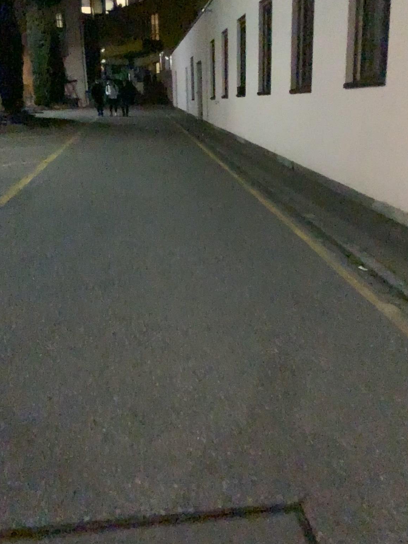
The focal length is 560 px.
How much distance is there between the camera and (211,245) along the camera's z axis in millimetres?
4994

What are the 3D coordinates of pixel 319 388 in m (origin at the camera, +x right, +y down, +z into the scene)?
(0.56, 0.56, 2.72)

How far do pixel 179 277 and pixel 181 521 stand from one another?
247 centimetres

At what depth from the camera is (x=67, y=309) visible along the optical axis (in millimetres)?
3643

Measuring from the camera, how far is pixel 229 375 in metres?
2.85

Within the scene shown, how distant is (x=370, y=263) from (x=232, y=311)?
1.49 meters

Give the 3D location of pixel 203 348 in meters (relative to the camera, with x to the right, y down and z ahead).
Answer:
(0.00, 0.43, 3.14)

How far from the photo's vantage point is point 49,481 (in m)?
2.08

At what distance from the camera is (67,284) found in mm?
4050

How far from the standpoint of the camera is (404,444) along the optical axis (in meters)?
2.29

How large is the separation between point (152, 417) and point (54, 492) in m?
0.57

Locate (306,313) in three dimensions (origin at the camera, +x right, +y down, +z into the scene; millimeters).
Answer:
(656, 270, 3599)

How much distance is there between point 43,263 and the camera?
177 inches

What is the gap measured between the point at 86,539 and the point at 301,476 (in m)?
0.80

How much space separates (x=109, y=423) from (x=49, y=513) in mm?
547

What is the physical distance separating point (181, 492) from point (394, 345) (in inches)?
65.1

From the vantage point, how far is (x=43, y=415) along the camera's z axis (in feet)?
8.17

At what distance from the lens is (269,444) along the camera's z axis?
90.5 inches
